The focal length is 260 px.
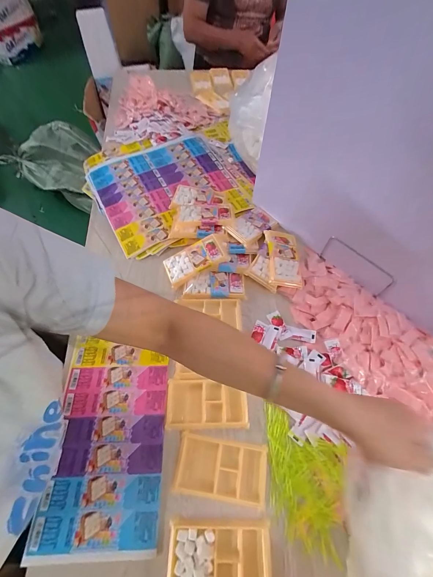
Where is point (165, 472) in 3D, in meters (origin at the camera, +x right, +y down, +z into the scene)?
(-0.077, 0.278, 0.386)

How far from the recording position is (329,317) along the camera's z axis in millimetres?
508

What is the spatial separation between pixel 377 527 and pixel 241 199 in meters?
0.641

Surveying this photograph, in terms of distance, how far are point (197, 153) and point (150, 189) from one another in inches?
7.78

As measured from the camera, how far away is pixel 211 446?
0.401 meters

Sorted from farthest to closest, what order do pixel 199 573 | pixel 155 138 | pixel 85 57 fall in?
1. pixel 85 57
2. pixel 155 138
3. pixel 199 573

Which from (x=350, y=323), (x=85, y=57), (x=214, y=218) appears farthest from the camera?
(x=85, y=57)

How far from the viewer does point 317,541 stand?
13.89 inches

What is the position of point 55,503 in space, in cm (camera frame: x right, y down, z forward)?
(-22.9, 30.8, 36.5)

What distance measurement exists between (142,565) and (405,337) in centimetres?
56.0

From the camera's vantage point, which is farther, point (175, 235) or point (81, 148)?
point (81, 148)

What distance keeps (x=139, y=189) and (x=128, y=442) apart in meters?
0.586

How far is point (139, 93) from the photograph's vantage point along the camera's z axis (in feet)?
3.068

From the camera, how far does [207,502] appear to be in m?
0.371

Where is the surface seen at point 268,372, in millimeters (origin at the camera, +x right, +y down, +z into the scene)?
(58, 93, 282)

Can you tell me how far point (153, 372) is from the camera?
0.458 metres

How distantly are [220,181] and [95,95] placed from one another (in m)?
1.661

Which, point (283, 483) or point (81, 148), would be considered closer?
point (283, 483)

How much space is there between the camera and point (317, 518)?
0.361 metres

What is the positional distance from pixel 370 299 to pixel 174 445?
1.515 ft

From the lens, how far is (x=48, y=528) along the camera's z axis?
0.352m

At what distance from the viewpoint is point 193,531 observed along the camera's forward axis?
348 millimetres

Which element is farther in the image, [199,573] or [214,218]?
[214,218]
